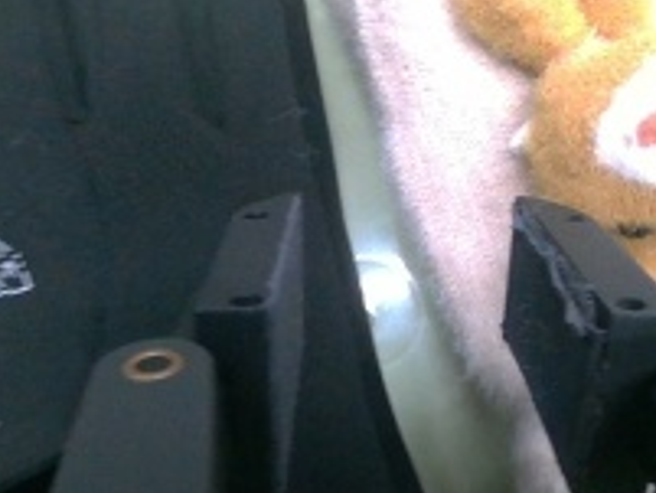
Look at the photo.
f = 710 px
[request] What depth does the camera see the pale pink cloth at 438,128 at (cm)? Answer in JSON.
[reply] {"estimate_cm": 13.2}
[request] Next: the black glove at 76,210 or the orange plush toy at 631,93, which is closer to the camera? Answer in JSON.
[reply] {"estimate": "orange plush toy"}
[request] Which sits in front relative to the camera, pixel 549,262 or pixel 412,475? Answer in JSON.
[reply] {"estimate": "pixel 549,262"}
[request] If I'm looking through this camera, how far away is pixel 376,334 (cm)? Answer in JSON.
[reply] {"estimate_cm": 15.2}
